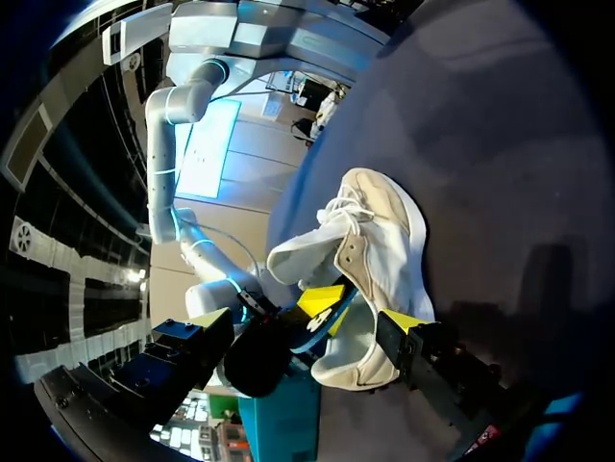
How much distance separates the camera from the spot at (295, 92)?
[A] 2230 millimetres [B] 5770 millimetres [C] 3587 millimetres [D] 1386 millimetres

A

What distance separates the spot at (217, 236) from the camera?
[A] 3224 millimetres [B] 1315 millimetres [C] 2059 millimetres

C

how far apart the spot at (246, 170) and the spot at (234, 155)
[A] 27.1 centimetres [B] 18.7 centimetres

A

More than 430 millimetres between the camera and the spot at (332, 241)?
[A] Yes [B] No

B

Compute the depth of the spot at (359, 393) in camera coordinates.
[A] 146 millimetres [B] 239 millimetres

B

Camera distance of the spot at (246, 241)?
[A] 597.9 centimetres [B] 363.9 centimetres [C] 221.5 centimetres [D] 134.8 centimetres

C

